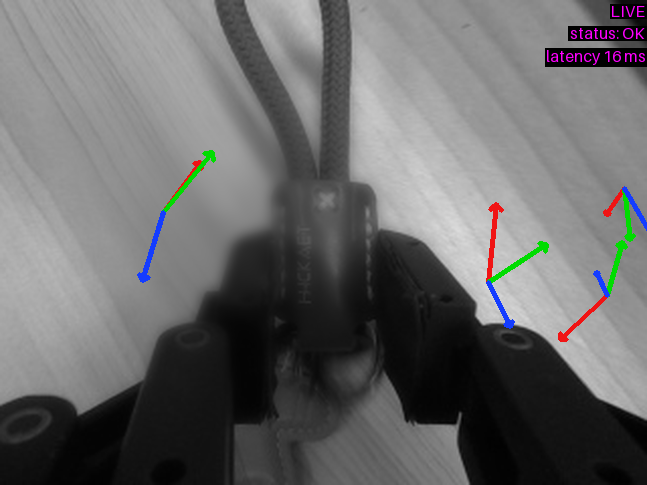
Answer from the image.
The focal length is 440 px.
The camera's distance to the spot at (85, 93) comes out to 135 mm.
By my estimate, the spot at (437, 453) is 130 mm from the camera.
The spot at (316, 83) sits 135 mm from the camera.
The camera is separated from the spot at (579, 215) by 133 mm.
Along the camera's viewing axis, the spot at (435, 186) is 134 mm out.
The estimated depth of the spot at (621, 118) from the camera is 135 mm.
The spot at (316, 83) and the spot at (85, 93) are 74 mm apart.
